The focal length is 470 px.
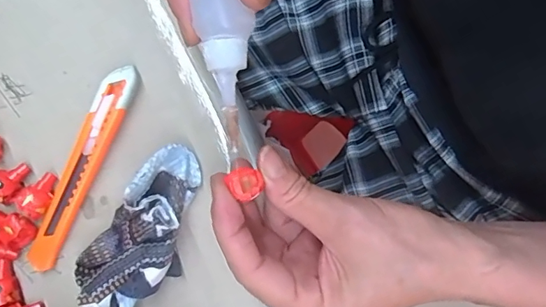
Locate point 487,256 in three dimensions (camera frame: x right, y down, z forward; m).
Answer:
(0.100, 0.048, 0.217)

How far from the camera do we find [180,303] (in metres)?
0.26

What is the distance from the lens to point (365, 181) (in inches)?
17.59

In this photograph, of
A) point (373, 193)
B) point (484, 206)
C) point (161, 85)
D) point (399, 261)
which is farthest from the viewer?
point (373, 193)

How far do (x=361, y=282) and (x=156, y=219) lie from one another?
104 mm

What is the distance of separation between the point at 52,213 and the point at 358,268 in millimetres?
169

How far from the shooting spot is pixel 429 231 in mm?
211

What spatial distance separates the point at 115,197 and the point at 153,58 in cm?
8.4

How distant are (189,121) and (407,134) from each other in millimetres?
221

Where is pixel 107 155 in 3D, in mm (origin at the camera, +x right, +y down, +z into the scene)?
(-95, 1, 268)

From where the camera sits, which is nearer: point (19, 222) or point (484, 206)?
point (19, 222)

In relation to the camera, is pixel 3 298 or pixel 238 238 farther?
pixel 3 298

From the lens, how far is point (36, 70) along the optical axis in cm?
27.6

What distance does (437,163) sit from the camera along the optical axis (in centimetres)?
40.4

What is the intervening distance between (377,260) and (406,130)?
0.775 feet

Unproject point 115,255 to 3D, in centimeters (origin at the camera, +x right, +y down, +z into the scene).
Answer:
(-8.5, 5.5, 25.2)

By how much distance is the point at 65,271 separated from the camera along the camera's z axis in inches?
10.24

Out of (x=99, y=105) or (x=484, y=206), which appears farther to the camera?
(x=484, y=206)

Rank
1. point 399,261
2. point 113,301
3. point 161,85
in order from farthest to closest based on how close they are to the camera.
point 161,85 → point 113,301 → point 399,261

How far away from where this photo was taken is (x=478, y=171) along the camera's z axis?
1.207 ft

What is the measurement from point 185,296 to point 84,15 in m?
0.18

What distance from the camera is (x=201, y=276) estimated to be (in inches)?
10.33

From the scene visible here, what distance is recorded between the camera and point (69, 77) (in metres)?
0.28
